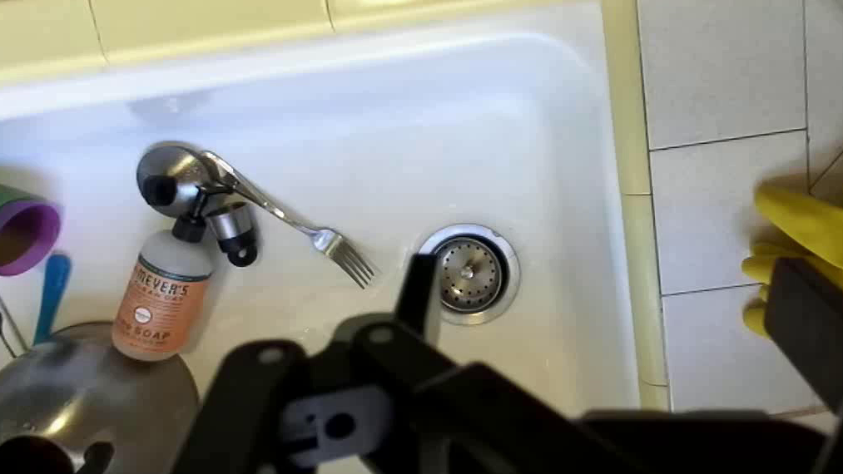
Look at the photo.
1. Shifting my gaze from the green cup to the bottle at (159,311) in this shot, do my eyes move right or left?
right
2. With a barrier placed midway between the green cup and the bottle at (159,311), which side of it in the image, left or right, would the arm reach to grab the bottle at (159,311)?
right
